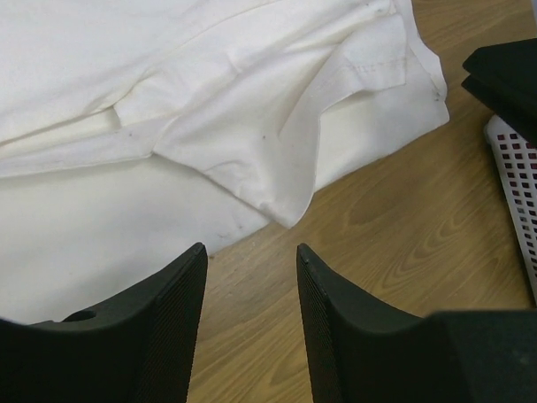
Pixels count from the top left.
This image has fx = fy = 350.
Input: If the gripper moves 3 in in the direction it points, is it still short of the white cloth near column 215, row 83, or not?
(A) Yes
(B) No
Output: (A) Yes
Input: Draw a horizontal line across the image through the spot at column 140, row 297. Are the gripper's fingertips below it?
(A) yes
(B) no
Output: (B) no
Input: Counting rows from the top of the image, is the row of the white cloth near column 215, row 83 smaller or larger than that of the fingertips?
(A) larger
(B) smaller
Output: (B) smaller
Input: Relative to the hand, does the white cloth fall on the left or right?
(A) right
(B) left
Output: (B) left
